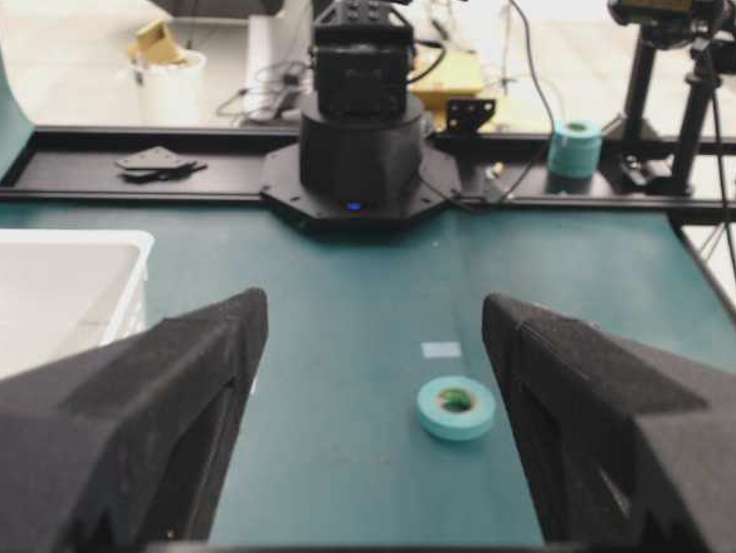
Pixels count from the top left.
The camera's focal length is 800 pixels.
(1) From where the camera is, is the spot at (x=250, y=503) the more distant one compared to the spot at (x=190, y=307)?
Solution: No.
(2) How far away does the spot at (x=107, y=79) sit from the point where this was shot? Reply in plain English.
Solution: Roughly 2952 mm from the viewpoint.
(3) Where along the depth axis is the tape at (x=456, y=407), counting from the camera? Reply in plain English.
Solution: That's 548 mm.
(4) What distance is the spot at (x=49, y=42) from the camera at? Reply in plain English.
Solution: 3329 mm, roughly.
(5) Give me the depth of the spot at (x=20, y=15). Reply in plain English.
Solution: Estimated at 3656 mm.
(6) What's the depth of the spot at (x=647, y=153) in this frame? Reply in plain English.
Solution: Looks like 905 mm.
